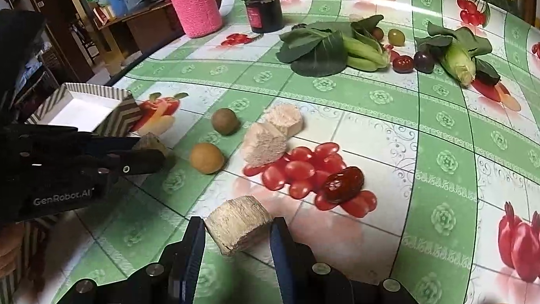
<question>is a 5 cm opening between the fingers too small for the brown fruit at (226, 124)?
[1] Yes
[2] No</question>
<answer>[2] No</answer>
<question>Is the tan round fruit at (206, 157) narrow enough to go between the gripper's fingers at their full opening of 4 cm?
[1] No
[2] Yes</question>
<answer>[2] Yes</answer>
